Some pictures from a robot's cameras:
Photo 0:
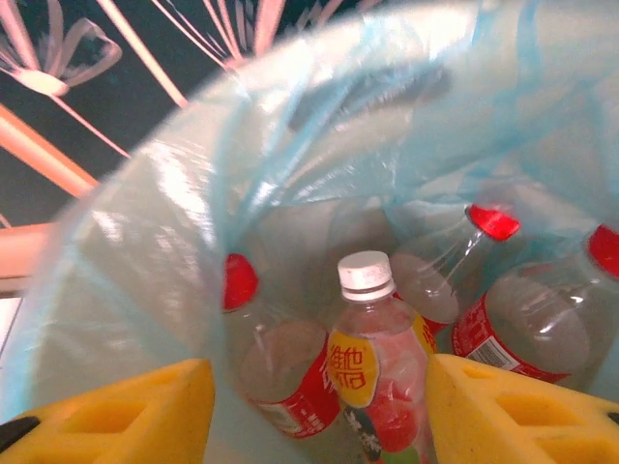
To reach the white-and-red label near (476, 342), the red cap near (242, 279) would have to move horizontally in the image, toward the right.
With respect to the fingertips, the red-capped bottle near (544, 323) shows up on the right side of the frame.
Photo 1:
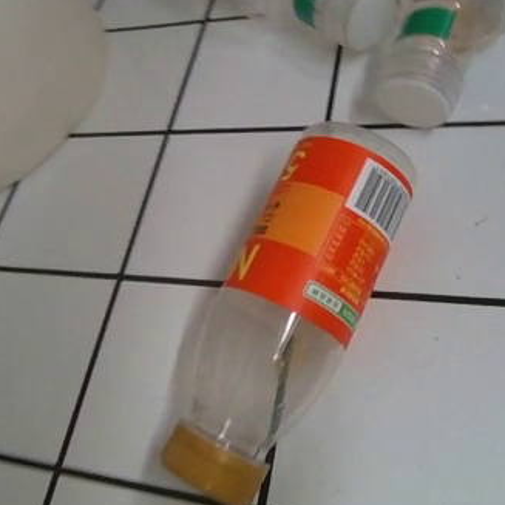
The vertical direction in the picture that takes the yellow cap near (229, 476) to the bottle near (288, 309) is up.
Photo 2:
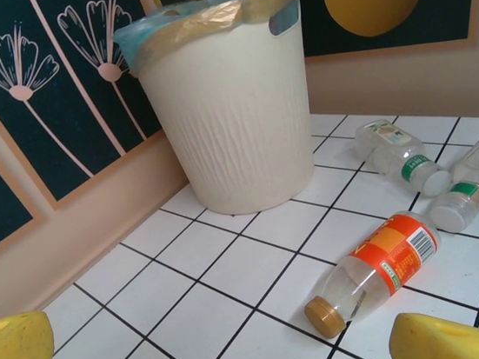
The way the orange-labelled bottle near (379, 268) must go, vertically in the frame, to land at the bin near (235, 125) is up.
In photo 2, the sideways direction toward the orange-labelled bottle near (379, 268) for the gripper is right.
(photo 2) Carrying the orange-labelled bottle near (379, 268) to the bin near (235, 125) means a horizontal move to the left in the frame.
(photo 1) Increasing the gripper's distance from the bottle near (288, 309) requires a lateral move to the left.
